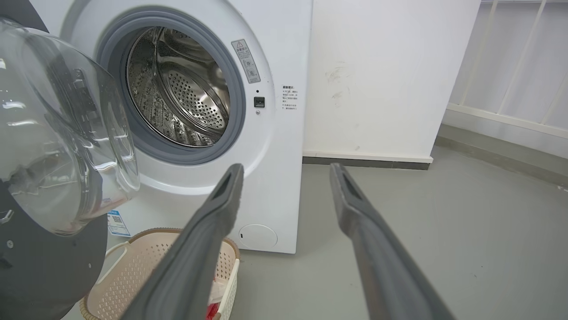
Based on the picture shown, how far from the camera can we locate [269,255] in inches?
27.09

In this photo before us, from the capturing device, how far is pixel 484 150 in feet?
4.020

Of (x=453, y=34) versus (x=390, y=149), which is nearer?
(x=453, y=34)

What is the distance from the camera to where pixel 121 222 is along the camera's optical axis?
2.189 ft

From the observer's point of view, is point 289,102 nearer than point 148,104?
Yes

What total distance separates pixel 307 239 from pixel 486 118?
4.740 feet

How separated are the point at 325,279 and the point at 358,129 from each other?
2.282 feet

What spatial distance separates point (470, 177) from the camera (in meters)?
1.069

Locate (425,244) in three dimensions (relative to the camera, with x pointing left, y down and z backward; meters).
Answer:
(-0.482, 0.285, -0.724)

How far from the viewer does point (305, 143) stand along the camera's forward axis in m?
1.117

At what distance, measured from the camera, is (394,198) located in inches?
36.74

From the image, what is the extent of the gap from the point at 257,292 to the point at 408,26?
1.067m

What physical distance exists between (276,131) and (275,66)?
129 millimetres

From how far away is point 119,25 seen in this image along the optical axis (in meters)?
0.418

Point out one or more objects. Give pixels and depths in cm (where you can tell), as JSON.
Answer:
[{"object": "white wall", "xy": [377, 67], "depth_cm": 91.6}, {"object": "cream laundry basket", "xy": [133, 275], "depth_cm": 54.3}, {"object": "washing machine door", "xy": [57, 147]}, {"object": "white washing machine", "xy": [284, 44], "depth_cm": 38.4}]

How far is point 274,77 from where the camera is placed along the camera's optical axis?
413mm

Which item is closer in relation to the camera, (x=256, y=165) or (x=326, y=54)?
(x=256, y=165)

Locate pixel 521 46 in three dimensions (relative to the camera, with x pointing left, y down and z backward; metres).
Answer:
(-1.341, -0.633, -1.136)
